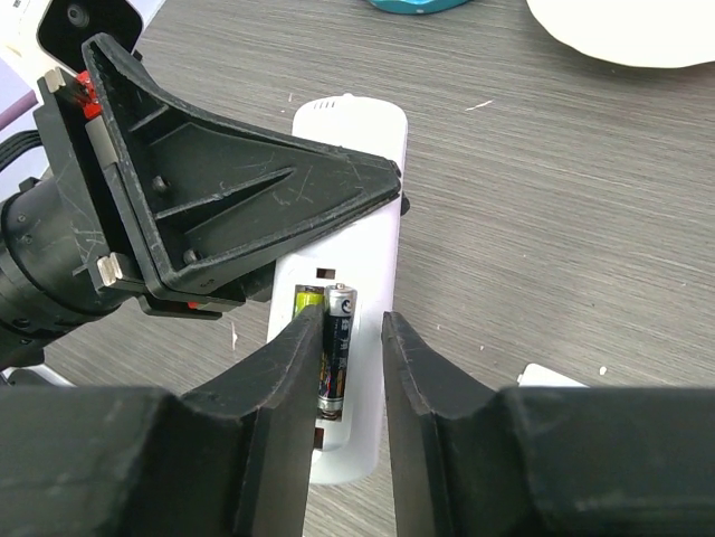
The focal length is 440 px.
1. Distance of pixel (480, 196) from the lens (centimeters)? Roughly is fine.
35
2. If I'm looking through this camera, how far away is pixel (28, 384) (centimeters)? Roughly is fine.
39
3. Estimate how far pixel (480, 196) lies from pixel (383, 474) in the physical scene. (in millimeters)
223
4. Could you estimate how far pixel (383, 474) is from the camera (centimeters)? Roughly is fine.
30
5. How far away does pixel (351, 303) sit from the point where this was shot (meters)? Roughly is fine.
0.15
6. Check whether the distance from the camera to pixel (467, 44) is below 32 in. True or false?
true
